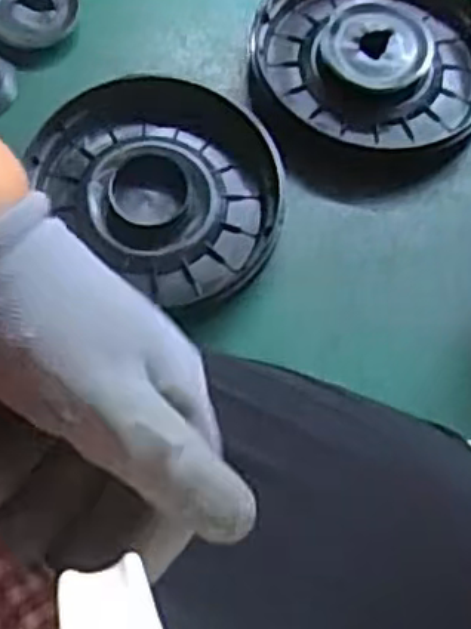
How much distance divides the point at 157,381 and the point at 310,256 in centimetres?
22.1

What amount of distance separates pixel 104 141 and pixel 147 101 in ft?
0.113

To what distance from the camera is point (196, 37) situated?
0.542 m

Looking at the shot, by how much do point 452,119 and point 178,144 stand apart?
0.161m

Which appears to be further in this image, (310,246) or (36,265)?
(310,246)

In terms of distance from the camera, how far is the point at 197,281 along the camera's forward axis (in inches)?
19.84

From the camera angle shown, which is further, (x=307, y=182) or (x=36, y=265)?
(x=307, y=182)

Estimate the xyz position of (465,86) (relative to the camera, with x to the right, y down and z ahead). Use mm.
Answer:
(134, -133, 546)

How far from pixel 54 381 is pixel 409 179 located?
0.992 ft

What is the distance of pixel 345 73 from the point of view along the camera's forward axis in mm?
526

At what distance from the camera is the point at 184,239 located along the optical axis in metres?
0.500

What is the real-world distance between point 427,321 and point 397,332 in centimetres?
1.6

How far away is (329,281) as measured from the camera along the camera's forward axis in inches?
20.08

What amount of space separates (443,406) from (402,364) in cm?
2.7

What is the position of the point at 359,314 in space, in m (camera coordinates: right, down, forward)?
(0.064, -0.002, 0.509)

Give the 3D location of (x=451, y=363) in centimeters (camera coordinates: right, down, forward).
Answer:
(10.8, 2.1, 50.3)

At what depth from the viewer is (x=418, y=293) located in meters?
0.512

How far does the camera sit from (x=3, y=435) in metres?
0.362

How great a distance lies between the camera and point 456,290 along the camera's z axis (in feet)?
1.687

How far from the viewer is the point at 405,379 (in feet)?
1.648
